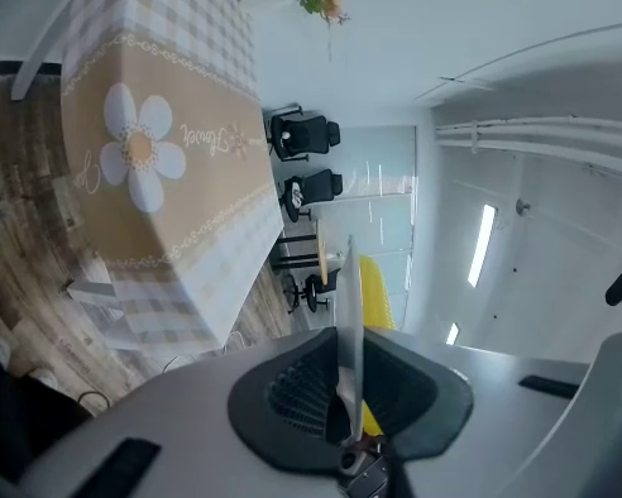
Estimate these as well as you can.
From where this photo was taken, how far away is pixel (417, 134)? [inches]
Looks like 92.0 in.
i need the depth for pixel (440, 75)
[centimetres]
97.0 cm from the camera.
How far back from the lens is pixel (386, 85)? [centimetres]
133.7 cm, roughly.
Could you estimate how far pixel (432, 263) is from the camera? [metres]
3.372 m, roughly.
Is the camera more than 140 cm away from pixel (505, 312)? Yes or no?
yes
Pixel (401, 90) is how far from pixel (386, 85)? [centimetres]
I'd say 27.1 cm.
